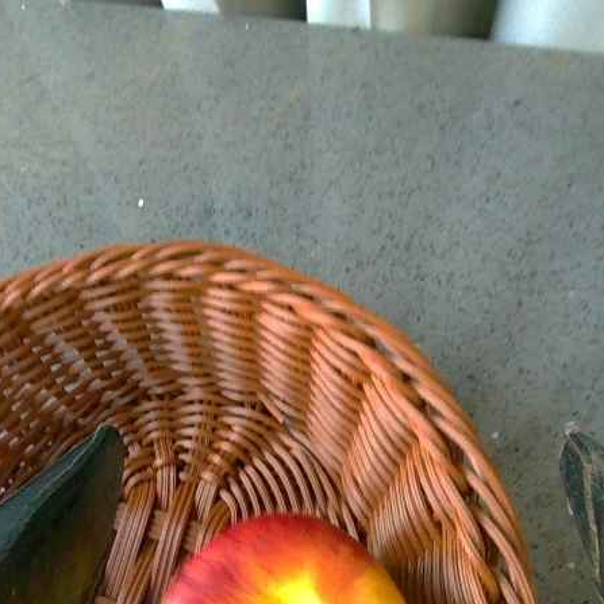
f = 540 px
### How much further along its pointing direction must the tool tip go to reach the level of the apple? Measure in centimeters.
0.8 cm

### I'm the arm. In my wrist camera, how far is the apple above or below where I'm pointing?
A: up: 5.2 cm
B: down: 5.2 cm
B: down: 5.2 cm

### teleop check: sideways distance from claw to the apple? Measure in centimeters.
left: 1.0 cm

